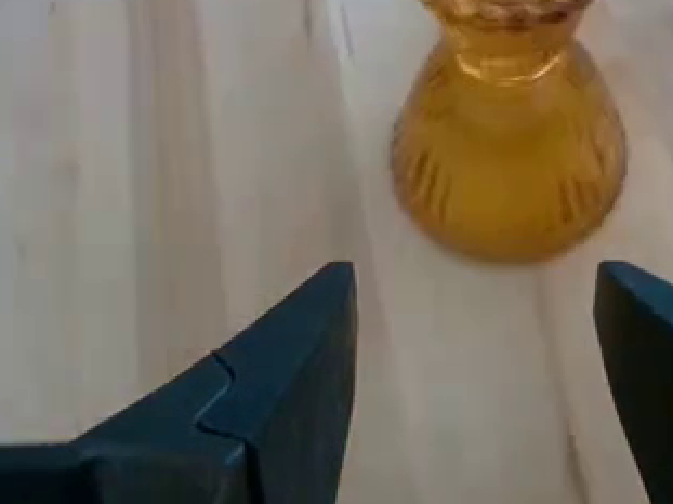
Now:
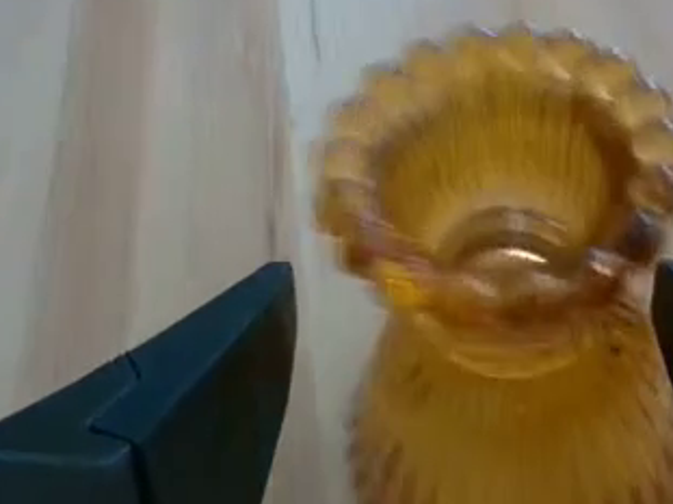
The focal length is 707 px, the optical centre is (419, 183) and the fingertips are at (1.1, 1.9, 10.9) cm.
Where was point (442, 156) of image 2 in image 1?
out of view
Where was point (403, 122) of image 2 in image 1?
out of view
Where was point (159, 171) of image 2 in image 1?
out of view
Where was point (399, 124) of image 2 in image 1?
out of view
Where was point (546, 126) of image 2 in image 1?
out of view
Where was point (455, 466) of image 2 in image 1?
[465, 156]
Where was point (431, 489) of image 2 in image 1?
[448, 176]
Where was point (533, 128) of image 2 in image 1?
out of view
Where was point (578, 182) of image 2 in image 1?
out of view
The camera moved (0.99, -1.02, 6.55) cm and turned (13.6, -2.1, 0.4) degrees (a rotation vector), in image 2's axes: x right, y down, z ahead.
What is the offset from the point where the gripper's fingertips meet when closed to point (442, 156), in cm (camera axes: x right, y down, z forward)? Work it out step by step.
Match in image 1: out of view, so can't triangulate
Depth ≈ 9.4 cm
Right of the camera = (x - centre x) · depth / focal length = (442 - 419) · 9.4 / 707 = 0.3 cm
Down from the camera = (y - centre y) · depth / focal length = (156 - 183) · 9.4 / 707 = -0.4 cm
From the fingertips = (right, down, depth) - fingertips = (0.3, -0.4, 9.4) - (1.1, 1.9, 10.9) = (-0.8, -2.3, -1.5) cm
Would the fingertips close on that exact spot? no
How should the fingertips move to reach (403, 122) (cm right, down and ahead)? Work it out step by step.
Match in image 1: out of view, so can't triangulate
Depth ≈ 9.0 cm
Right of the camera = (x - centre x) · depth / focal length = (403 - 419) · 9.0 / 707 = -0.2 cm
Down from the camera = (y - centre y) · depth / focal length = (122 - 183) · 9.0 / 707 = -0.8 cm
From the fingertips = (right, down, depth) - fingertips = (-0.2, -0.8, 9.0) - (1.1, 1.9, 10.9) = (-1.3, -2.7, -1.9) cm
Would the fingertips close on that exact spot? no
